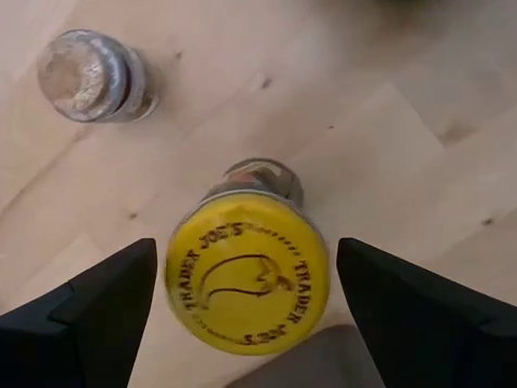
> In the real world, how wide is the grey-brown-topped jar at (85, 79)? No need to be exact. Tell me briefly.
5 cm
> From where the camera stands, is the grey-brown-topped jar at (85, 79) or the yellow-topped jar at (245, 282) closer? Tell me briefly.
The nearer one is the yellow-topped jar.
